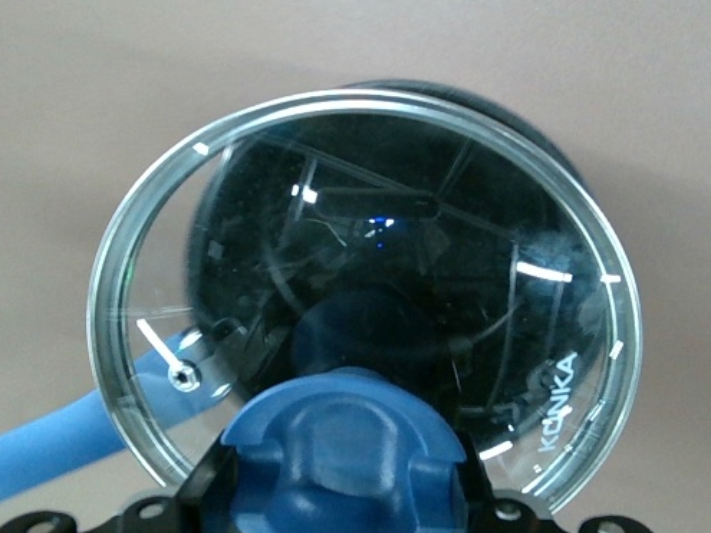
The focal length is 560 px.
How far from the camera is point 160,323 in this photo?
0.660ft

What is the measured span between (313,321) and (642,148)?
0.184 metres

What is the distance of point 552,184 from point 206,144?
0.100 meters

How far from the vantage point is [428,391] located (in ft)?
0.617

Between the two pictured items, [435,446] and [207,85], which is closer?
[435,446]

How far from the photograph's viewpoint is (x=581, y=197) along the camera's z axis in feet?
0.517

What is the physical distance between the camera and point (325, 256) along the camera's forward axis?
0.604 ft

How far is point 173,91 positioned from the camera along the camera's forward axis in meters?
0.269

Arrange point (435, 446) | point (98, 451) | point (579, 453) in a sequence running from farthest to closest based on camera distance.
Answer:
1. point (98, 451)
2. point (579, 453)
3. point (435, 446)

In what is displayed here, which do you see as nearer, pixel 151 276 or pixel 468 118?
pixel 468 118

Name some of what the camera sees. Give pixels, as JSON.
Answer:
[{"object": "clear glass lid", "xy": [549, 283]}]

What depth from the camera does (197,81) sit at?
266mm

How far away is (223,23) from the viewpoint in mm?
255

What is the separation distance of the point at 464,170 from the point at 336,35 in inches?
4.69

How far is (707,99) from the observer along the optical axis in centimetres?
24.6

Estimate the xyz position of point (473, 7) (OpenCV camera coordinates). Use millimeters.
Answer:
(53, -116, 241)

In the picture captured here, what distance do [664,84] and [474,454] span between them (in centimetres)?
20.2

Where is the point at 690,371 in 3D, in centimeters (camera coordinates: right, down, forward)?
(18.6, 5.8, 30.2)
